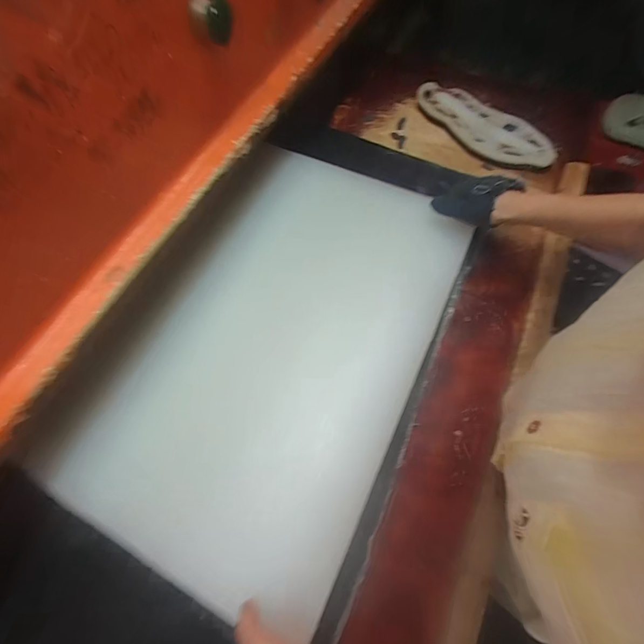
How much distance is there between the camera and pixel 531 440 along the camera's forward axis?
0.233 metres

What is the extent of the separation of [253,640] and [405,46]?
1.047m

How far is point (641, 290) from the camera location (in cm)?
20.0

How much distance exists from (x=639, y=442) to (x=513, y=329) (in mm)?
314

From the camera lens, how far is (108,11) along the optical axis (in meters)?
0.249

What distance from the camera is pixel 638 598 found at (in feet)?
0.481

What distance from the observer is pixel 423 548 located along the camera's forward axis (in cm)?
37.5

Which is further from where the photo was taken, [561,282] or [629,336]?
[561,282]

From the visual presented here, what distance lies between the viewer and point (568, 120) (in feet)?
3.397

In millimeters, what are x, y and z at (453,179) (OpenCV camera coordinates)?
(230, -248, 561)

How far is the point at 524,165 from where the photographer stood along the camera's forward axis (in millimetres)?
572

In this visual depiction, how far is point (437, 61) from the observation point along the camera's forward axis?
0.884 meters

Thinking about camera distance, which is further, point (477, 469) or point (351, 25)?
point (351, 25)

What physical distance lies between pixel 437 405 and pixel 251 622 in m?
0.305

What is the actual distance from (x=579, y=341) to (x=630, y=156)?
1.277m

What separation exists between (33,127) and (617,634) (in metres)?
0.458

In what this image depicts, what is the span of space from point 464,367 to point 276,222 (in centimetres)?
38.9

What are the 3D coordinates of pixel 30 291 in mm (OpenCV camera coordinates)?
(-247, -26, 272)

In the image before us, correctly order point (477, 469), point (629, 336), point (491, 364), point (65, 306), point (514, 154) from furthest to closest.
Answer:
point (514, 154) > point (491, 364) > point (477, 469) > point (65, 306) > point (629, 336)

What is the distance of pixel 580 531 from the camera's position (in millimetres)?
175

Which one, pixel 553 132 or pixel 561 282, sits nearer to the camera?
pixel 561 282

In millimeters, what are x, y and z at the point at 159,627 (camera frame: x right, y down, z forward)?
(-185, 348, 365)

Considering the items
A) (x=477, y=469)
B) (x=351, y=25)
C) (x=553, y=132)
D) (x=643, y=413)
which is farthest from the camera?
(x=553, y=132)
